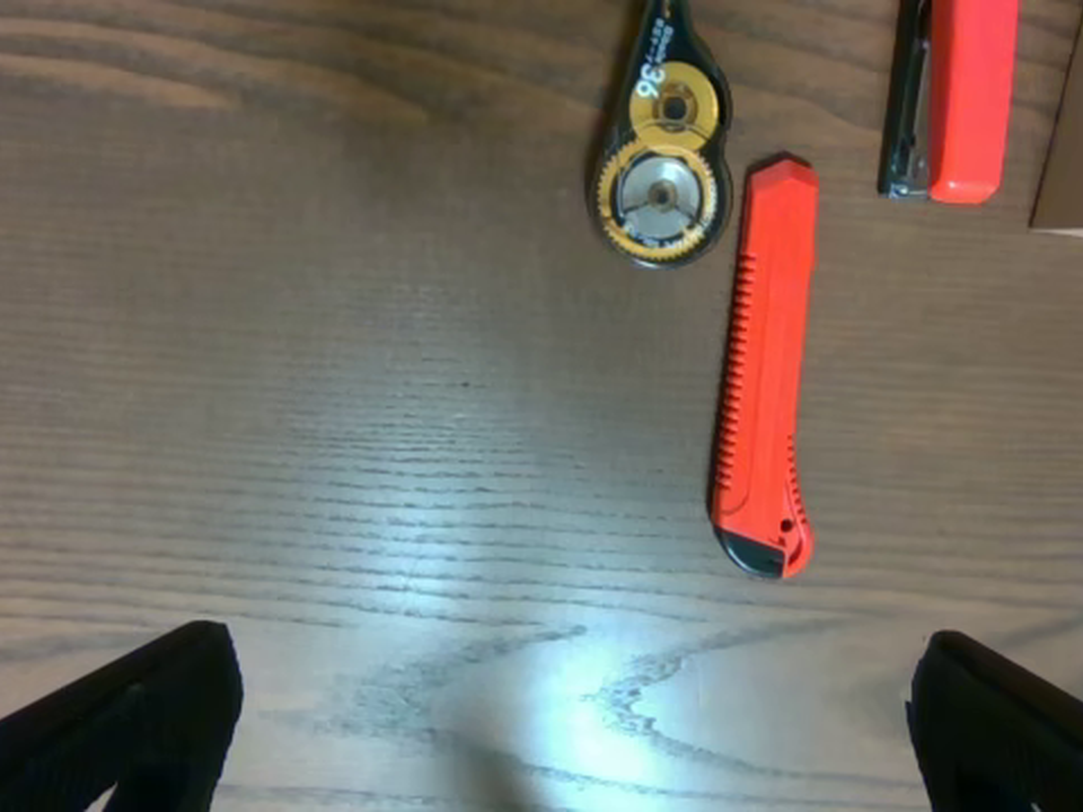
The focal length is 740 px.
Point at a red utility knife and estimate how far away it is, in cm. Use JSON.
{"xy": [765, 407], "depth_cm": 25.9}
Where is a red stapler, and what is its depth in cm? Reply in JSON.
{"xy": [957, 104], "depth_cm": 21.7}
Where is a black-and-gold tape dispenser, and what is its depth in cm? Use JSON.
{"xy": [659, 190], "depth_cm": 24.1}
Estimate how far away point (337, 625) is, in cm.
27.4
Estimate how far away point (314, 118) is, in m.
0.236
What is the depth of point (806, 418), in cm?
27.7
